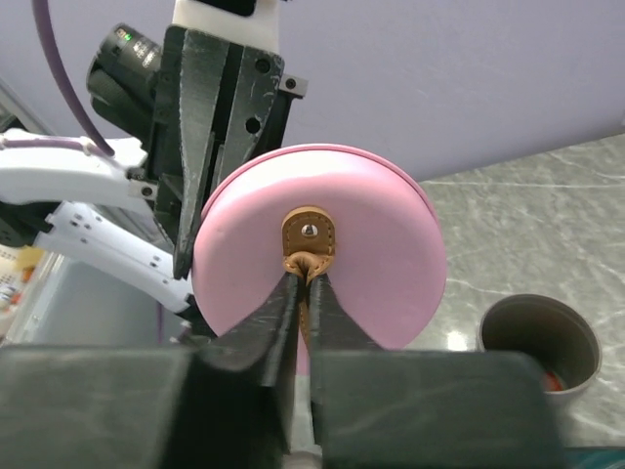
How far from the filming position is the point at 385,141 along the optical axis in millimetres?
728

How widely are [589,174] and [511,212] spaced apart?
0.155 metres

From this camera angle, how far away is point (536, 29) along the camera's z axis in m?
0.590

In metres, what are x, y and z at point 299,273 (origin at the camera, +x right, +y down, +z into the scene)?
(-0.007, 0.014, 0.137)

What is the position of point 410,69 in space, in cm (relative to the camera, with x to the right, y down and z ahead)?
(14.9, -26.6, 62.7)

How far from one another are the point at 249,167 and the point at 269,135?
2.82 inches

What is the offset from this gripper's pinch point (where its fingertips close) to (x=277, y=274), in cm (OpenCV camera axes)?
(-1.1, -0.2, 0.3)

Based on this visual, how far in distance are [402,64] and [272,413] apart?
2.131 ft

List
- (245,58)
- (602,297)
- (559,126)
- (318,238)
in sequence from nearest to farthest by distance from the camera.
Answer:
(318,238) → (245,58) → (602,297) → (559,126)

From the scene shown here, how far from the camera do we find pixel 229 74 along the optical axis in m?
0.194

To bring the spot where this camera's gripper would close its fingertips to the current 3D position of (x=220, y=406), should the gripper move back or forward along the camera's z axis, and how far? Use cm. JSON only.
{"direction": "back", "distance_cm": 10.4}

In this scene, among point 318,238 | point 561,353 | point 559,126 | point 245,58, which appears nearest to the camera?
point 318,238

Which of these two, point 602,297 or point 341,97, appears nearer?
point 602,297

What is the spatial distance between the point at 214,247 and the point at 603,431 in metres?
0.510

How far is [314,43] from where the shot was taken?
59.1cm

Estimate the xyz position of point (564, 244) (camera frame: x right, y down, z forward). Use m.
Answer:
(0.380, 0.019, 0.590)

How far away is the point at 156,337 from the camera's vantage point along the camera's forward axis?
27.36 inches

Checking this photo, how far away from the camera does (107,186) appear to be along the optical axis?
1.149ft

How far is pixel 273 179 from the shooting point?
0.458 feet

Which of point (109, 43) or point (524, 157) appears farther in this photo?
point (524, 157)

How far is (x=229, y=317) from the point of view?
167 millimetres

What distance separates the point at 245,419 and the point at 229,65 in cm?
18.2

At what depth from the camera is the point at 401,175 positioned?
147mm

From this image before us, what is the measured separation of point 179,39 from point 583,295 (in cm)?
58.7

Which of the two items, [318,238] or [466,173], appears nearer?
[318,238]

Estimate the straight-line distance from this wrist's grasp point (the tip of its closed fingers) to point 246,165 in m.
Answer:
0.051

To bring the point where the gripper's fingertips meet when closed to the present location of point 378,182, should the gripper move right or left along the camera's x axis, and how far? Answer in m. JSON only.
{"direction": "right", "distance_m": 0.026}
